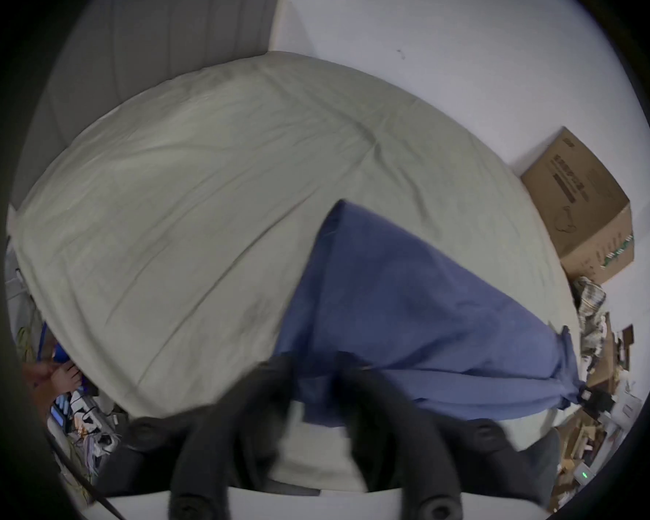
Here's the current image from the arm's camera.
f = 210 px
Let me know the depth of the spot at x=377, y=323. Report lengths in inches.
6.0 inches.
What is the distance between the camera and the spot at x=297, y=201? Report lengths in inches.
6.9 inches, roughly.
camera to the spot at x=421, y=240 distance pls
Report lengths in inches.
It's 7.8 inches away.
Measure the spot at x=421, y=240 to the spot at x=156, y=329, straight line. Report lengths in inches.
approx 9.3 inches
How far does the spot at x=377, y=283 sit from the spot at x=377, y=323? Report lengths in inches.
It comes to 1.3 inches.
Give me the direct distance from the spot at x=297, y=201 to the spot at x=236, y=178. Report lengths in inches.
They're about 2.4 inches apart.
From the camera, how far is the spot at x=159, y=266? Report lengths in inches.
Approximately 4.5 inches.
